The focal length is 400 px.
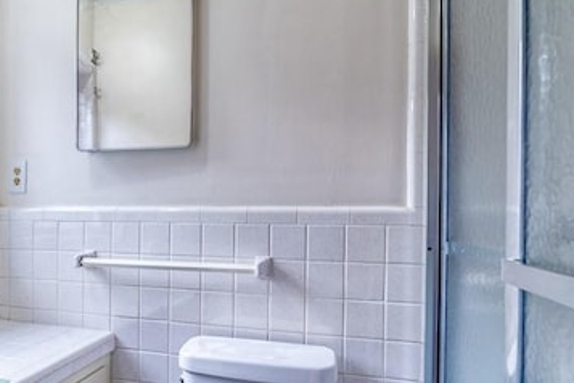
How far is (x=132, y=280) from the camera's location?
1.33 meters

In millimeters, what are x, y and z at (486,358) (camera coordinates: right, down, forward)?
(417, 367, 945)

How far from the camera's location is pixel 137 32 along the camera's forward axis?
141 centimetres

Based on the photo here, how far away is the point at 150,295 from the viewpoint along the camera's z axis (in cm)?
132

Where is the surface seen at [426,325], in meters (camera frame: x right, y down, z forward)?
(0.39, 0.40, 1.26)

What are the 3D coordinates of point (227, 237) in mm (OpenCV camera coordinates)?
(-209, 157, 1314)

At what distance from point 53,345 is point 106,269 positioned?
1.02ft

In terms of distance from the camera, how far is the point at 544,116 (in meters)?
0.71

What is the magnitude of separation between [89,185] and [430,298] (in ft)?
3.97

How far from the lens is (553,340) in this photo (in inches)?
25.7

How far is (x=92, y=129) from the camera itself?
4.56 feet

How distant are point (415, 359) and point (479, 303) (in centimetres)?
38

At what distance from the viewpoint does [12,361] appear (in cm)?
96

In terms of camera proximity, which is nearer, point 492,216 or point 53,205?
point 492,216

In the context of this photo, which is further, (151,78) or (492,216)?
(151,78)

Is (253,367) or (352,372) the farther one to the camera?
(352,372)

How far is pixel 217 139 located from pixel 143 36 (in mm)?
462

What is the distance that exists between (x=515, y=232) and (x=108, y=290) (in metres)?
1.21

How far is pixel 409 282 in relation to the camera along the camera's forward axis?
50.4 inches

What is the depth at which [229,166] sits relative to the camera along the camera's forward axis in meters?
1.37

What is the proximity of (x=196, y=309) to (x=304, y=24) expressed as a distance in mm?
1004
